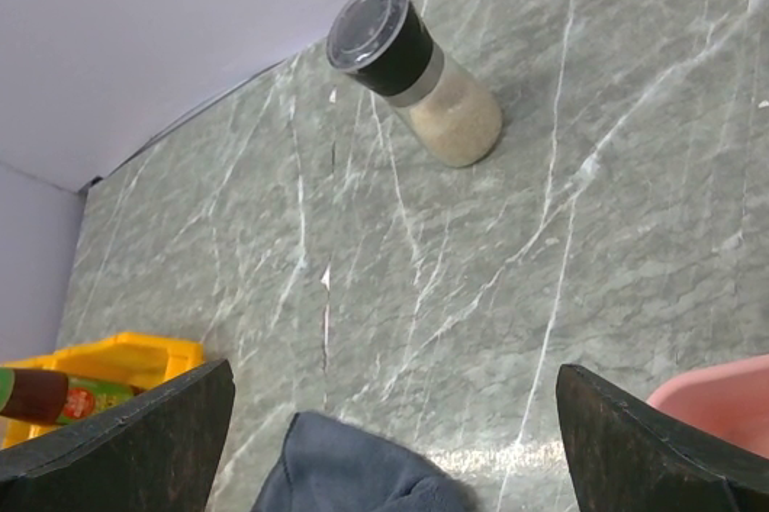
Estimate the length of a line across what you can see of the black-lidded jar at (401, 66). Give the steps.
True span ≈ 13.8 cm
Edges: (349, 3), (478, 159)
Span in the image = √((478 - 349)² + (159 - 3)²) = 202 px
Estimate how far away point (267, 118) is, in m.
0.621
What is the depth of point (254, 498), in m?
0.466
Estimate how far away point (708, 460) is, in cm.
8.3
